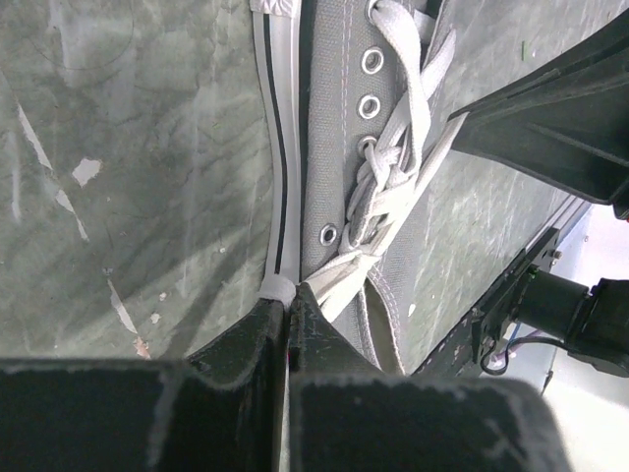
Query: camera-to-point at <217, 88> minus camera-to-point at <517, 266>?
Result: -31.8cm
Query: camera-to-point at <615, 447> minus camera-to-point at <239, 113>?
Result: 93.0cm
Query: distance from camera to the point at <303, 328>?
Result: 9.9cm
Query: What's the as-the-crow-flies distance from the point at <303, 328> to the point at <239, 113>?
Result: 9.1cm
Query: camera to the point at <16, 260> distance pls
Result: 11.7cm
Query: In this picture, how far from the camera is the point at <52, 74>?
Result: 11.0cm
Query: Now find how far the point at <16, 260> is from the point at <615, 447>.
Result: 140.0cm
